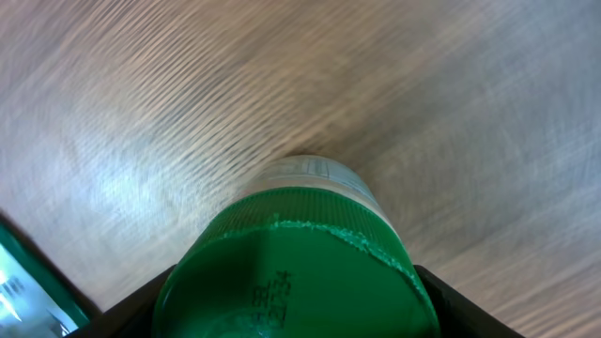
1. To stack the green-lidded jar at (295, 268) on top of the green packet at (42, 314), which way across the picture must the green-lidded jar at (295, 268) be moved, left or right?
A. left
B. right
A.
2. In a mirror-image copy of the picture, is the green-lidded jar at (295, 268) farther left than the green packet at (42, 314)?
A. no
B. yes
B.
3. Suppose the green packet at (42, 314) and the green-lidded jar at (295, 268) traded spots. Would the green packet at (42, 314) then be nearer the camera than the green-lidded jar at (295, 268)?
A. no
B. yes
B.
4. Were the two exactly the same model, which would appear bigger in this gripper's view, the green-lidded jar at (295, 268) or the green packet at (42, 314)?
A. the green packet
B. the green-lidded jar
B.
